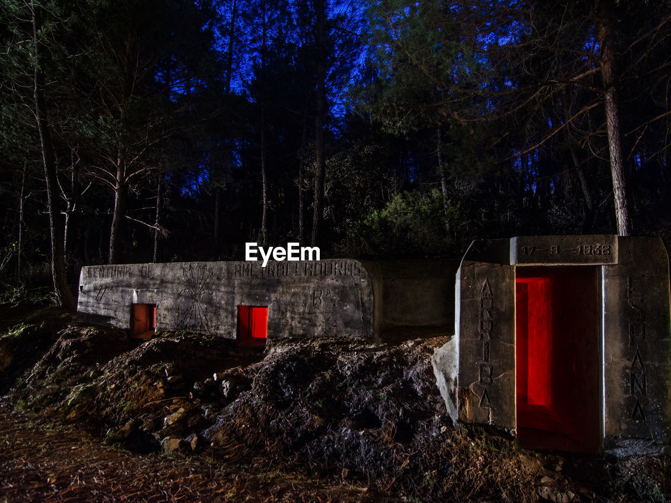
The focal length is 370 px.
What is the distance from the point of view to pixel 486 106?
7.91m

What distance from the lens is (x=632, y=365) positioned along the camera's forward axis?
11.9ft

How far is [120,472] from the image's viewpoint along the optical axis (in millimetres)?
3797

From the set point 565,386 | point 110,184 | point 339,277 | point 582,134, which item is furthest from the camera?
point 110,184

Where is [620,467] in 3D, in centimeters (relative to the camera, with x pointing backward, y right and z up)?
(-352, 275, -209)

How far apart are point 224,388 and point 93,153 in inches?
375

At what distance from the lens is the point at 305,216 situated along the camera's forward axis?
52.9ft

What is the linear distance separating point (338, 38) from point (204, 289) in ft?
38.2

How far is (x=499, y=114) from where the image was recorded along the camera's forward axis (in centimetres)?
760

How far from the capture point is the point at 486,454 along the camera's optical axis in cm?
369

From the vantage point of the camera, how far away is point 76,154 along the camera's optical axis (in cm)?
1113

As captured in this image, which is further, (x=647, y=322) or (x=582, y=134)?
(x=582, y=134)

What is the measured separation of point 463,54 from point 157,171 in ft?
29.8

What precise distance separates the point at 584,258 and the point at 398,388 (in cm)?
264

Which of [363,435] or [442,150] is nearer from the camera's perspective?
[363,435]

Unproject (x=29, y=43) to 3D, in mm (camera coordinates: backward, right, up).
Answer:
(-9002, -7379, 5015)

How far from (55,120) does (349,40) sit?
404 inches

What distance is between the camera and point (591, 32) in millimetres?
6615

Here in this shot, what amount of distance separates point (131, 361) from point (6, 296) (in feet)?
22.7

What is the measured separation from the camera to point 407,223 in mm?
10648

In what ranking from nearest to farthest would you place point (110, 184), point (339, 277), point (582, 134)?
1. point (339, 277)
2. point (582, 134)
3. point (110, 184)

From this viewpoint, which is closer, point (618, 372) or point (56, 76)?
point (618, 372)

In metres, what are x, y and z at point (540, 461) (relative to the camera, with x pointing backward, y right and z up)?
(-3.65, 2.05, -2.10)
